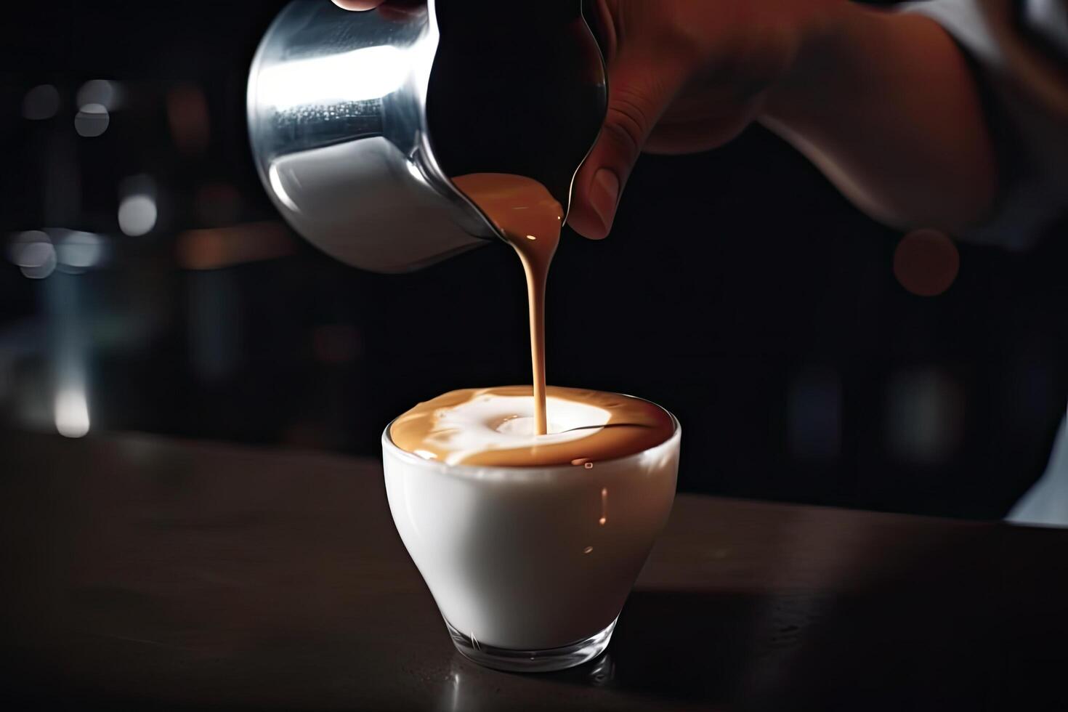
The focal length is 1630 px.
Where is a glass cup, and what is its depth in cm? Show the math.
Location: (532, 546)
Edge pixels: (410, 553), (654, 540)
Span in pixels = √((654 − 410)² + (553 − 540)²) = 244 px
True span ≈ 7.1 cm
Depth = focal length × true span ÷ span in pixels = 1630 × 7.1 ÷ 244 = 47.4 cm
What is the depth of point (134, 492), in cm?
61.2
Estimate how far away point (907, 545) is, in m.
0.568
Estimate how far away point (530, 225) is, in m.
0.492
